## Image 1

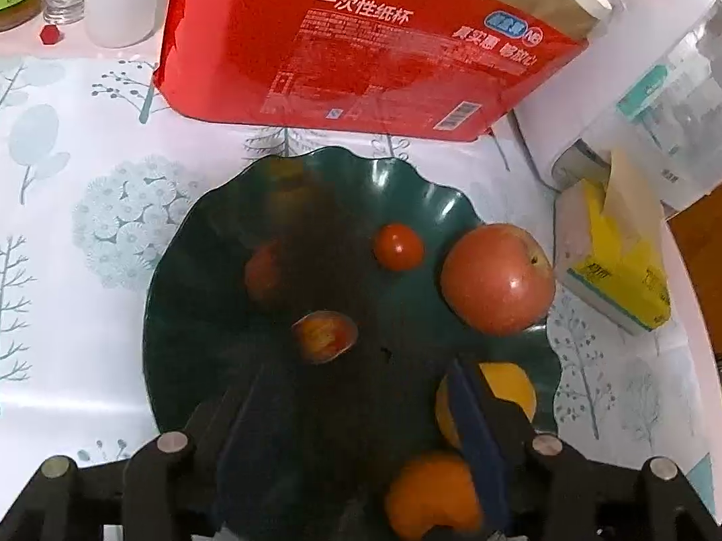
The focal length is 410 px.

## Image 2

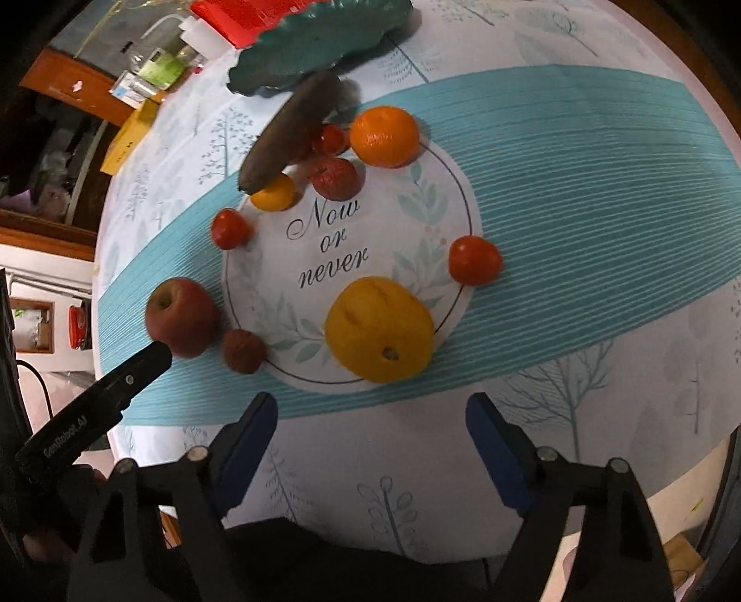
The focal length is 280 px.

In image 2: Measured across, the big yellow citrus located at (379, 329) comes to 5.4 cm.
